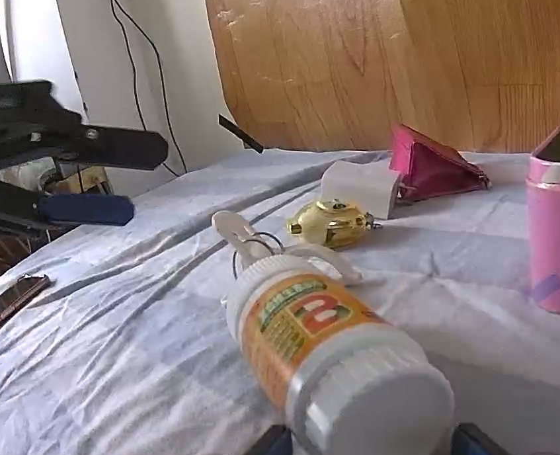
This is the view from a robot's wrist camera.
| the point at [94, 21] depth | 82.5 cm. |
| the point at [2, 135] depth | 16.2 cm. |
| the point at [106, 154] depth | 18.5 cm. |
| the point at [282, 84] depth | 67.5 cm. |
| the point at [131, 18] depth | 85.4 cm. |
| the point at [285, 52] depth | 64.5 cm. |
